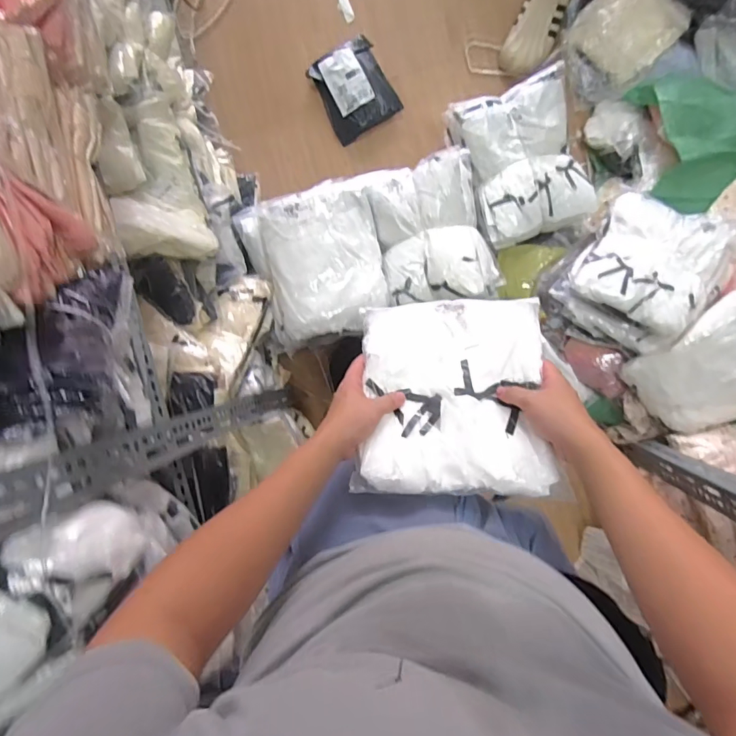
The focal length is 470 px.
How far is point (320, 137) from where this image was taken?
1.308m

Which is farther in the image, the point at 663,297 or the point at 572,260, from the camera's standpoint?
the point at 572,260

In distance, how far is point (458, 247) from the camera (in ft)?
3.344

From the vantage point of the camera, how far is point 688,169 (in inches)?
45.78

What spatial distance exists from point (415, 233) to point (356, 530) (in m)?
0.730

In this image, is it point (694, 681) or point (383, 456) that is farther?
point (383, 456)

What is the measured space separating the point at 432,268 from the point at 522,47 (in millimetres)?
638

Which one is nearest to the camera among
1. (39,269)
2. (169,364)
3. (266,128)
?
(39,269)

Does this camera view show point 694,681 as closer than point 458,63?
Yes

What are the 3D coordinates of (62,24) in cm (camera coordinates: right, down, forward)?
(-37.7, -42.4, 57.4)

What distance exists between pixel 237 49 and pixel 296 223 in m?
0.693

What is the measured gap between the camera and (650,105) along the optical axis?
3.588 ft

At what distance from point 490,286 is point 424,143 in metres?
0.475

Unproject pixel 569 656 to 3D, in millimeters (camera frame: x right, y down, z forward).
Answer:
(110, 158, 255)

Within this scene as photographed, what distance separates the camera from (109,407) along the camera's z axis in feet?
1.896

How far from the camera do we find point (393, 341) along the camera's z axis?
596 millimetres

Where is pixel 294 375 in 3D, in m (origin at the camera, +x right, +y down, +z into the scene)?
(-0.201, 0.020, 1.280)

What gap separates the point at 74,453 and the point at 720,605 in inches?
22.76

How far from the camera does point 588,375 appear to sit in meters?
1.123

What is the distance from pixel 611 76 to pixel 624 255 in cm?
48.2

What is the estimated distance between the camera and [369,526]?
49.6cm

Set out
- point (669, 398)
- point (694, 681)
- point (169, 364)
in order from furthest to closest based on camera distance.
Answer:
point (669, 398) → point (169, 364) → point (694, 681)

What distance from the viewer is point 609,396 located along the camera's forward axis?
1.111 m
